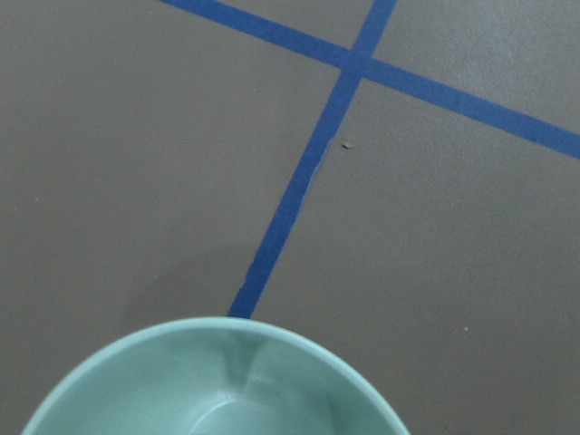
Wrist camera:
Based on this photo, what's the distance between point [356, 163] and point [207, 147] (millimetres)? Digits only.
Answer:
70
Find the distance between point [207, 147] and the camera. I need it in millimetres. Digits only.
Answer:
196
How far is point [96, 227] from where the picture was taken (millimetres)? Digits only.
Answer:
197
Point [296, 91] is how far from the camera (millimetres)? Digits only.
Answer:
195
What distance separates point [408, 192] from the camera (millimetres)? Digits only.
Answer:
185
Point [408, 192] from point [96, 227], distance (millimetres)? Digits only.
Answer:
145
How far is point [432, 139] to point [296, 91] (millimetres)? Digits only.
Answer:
66
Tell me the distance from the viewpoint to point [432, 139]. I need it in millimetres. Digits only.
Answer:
187
